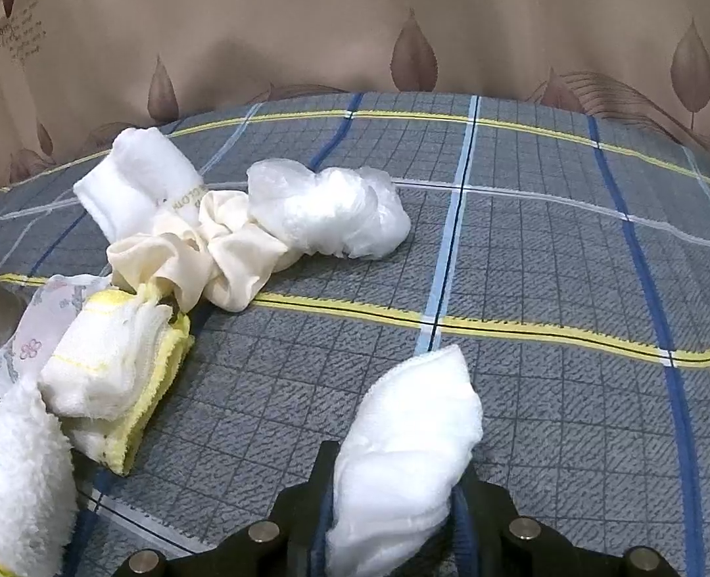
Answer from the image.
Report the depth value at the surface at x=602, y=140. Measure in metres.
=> 0.278 m
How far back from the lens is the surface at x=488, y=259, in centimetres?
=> 18.5 cm
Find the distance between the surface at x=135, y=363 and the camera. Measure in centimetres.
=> 13.4 cm
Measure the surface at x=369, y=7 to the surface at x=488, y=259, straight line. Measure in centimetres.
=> 27.6 cm
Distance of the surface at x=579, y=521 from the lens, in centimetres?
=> 9.2 cm
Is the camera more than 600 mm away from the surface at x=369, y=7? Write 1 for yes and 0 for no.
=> 0
